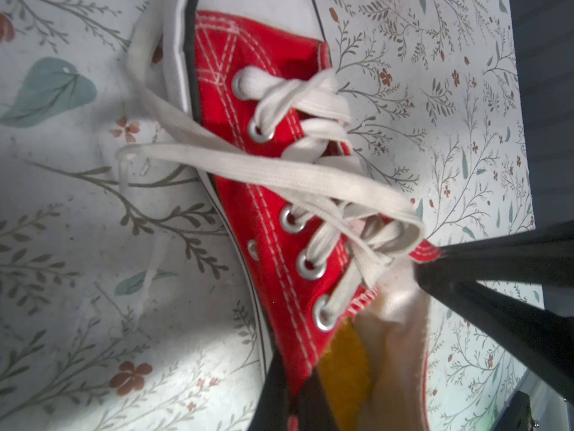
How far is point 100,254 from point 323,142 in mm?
103

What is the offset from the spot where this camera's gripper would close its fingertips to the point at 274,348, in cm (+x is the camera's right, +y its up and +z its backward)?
(-0.6, 0.2, 0.0)

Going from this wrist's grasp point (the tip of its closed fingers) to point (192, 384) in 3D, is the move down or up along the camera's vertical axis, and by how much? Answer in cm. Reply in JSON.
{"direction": "down", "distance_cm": 2.7}

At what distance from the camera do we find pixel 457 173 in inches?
10.31

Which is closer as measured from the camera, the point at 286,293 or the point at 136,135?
the point at 286,293

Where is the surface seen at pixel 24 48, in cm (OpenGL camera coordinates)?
(-9.9, 5.9, -9.2)

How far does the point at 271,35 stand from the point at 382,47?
5.67 inches

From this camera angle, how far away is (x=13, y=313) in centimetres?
8.8

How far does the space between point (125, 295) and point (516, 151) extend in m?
0.50

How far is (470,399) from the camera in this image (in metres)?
0.26

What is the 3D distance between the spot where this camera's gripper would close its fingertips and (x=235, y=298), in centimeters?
4.7

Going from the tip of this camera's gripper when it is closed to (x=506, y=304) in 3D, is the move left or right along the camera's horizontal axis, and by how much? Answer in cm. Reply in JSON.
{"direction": "right", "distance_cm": 9.1}

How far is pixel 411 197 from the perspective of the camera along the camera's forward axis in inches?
8.53

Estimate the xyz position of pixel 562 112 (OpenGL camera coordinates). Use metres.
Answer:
(0.446, 0.156, -0.386)

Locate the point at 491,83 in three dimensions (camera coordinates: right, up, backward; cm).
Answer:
(27.2, 16.5, -31.9)

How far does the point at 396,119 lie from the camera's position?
8.23 inches

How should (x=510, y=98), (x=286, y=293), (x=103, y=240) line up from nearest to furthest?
(x=286, y=293) < (x=103, y=240) < (x=510, y=98)

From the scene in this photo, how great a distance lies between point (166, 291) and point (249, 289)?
0.04 meters

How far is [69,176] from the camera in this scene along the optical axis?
3.84 inches

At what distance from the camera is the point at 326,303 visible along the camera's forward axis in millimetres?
79

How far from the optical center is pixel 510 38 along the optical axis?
14.29 inches

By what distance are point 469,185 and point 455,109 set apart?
8.1cm

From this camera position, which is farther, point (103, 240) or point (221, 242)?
point (221, 242)

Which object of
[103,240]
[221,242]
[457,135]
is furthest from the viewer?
[457,135]

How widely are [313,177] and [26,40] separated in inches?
4.71

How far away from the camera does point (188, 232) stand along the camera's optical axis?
0.12 meters

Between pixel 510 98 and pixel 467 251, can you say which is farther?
pixel 510 98
